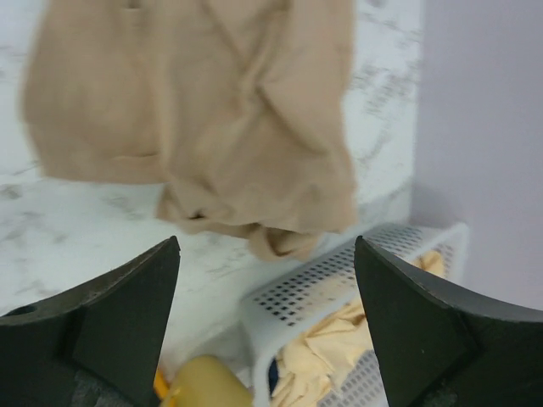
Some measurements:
Which direction in the image, down or up, should the cloth at pixel (x=209, y=97) be moved toward the basket at pixel (x=282, y=309)?
Down.

is the claw on the right of the basket at pixel (x=282, y=309)?
No.

Are the fingers to the right of the cloth at pixel (x=209, y=97)?
Yes.

